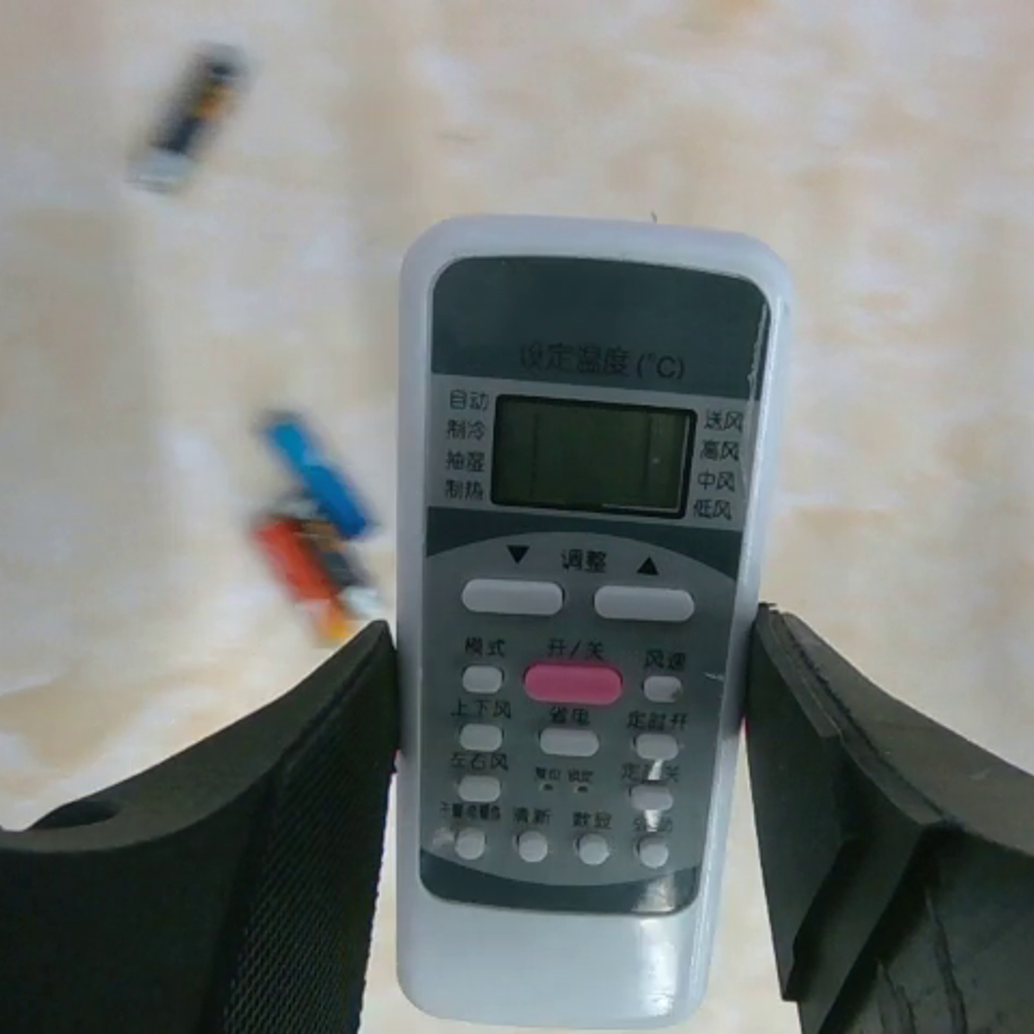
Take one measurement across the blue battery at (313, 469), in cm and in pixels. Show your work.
Actual span ≈ 4.4 cm
Endpoints: (272, 414), (363, 534)
Span in the image = √((363 − 272)² + (534 − 414)²) = 151 px
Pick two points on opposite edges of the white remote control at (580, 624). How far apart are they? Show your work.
Actual span ≈ 5.0 cm
Endpoints: (399, 612), (745, 635)
Span in the image = √((745 − 399)² + (635 − 612)²) = 347 px
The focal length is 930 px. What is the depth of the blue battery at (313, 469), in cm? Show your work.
Depth = focal length × actual span / span in the image = 930 × 4.4 / 151 = 27.1 cm
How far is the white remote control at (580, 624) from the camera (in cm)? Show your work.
Depth = focal length × actual span / span in the image = 930 × 5.0 / 347 = 13.4 cm
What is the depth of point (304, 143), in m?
0.27
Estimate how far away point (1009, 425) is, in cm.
41.4
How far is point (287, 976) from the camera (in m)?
0.08
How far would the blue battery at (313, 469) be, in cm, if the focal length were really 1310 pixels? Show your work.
Depth = focal length × actual span / span in the image = 1310 × 4.4 / 151 = 38.2 cm
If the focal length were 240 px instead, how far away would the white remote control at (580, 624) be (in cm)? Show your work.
Depth = focal length × actual span / span in the image = 240 × 5.0 / 347 = 3.5 cm
